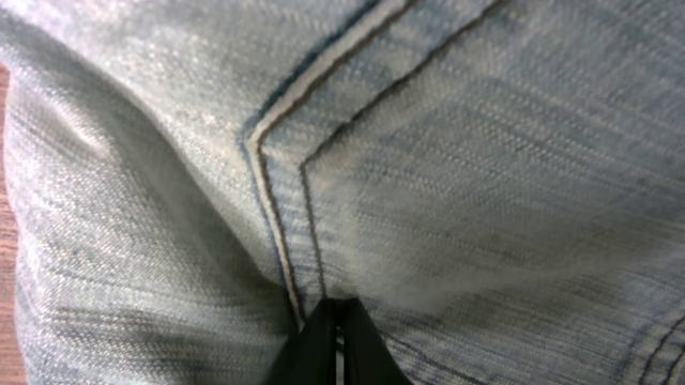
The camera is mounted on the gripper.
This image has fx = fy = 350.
Is the spot at pixel column 160, row 281 nearer to the camera than the spot at pixel column 199, row 75, or the other way round? Use a full sentence.
Comparing how far the spot at pixel column 199, row 75 and the spot at pixel column 160, row 281 are from the camera, the nearer is the spot at pixel column 199, row 75.
Work out how far the spot at pixel column 320, row 189 is from the spot at pixel column 84, row 266. Roughly is fine. Use a full sentence.
The actual distance between the spot at pixel column 320, row 189 and the spot at pixel column 84, row 266 is close to 6 cm.
Depth to the spot at pixel column 84, row 266, please. Roughly is fine. Use a full sentence.
Seen from the camera, the spot at pixel column 84, row 266 lies at a depth of 9 cm.
Under 3 cm from the camera, the spot at pixel column 246, row 97? True or false?
False.
